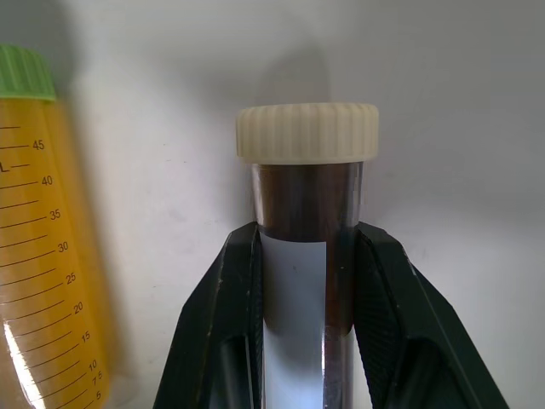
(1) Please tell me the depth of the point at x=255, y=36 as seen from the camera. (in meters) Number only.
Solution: 0.088
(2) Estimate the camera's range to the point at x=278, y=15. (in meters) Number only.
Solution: 0.087
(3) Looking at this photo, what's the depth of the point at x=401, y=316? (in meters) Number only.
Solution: 0.061
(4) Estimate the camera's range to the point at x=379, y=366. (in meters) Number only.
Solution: 0.069
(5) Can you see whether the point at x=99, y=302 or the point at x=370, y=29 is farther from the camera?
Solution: point at x=99, y=302
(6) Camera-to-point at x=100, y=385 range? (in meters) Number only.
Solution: 0.105
